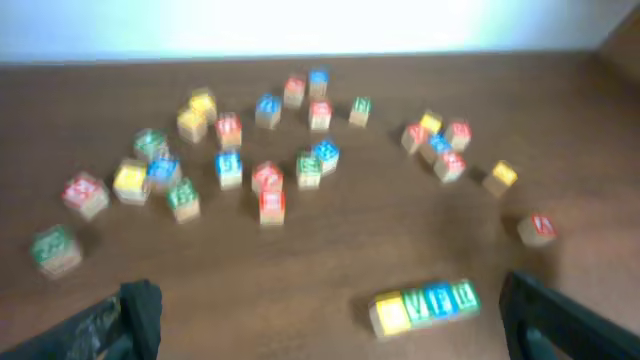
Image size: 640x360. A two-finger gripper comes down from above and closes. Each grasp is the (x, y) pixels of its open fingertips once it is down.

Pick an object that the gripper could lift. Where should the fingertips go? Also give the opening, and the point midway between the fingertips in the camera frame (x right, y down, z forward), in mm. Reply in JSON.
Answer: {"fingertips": [[164, 214], [204, 196]], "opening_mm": 53, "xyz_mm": [-173, 31, 413]}

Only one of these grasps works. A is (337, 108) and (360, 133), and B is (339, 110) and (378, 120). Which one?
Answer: B

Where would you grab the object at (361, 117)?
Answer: [[344, 112], [372, 118]]

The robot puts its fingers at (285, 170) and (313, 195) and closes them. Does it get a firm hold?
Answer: No

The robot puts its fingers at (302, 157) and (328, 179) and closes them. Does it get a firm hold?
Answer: Yes

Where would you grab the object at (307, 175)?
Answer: [[290, 175], [340, 160]]

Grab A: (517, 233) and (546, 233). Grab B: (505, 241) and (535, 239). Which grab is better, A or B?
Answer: A

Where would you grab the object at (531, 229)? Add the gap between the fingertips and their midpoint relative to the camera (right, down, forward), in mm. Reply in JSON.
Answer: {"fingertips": [[513, 230], [553, 245]], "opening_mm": 60, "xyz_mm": [306, 82, 463]}

